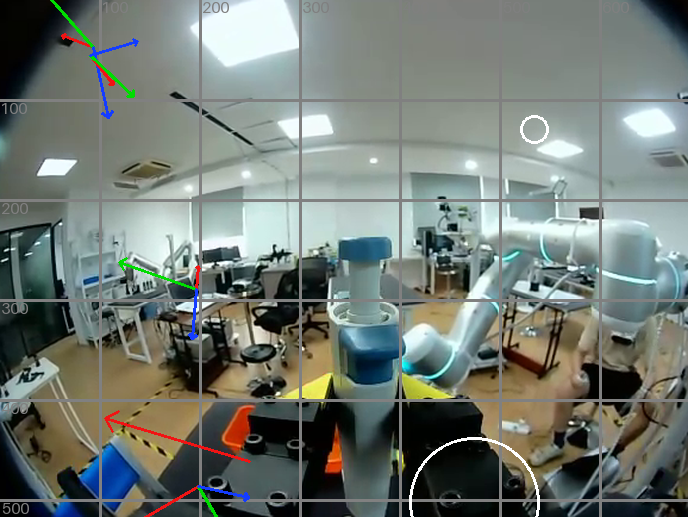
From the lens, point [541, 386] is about 145 cm away.
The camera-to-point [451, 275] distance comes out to 486 cm.
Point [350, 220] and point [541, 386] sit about 443 cm from each other.
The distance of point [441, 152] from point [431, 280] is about 241 cm.
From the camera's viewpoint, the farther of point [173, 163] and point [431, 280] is point [431, 280].
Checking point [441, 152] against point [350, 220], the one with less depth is point [441, 152].
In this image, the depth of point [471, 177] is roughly 501 cm.
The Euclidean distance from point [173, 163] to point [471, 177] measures 583 cm.
